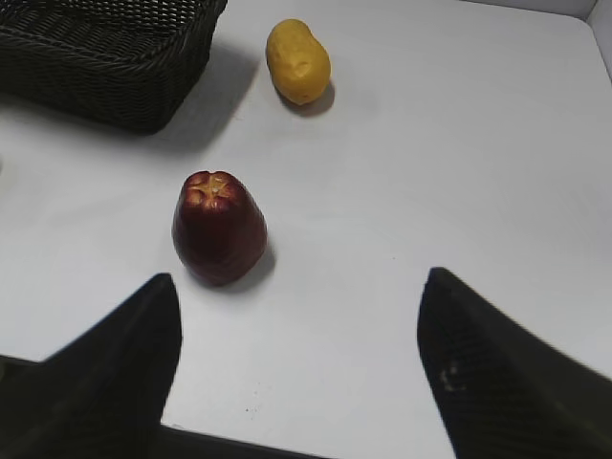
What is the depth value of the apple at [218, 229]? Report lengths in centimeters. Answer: around 32.6 cm
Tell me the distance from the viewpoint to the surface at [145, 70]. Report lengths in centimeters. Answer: around 38.0 cm
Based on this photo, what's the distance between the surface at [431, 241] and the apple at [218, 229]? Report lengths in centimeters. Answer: around 18.6 cm
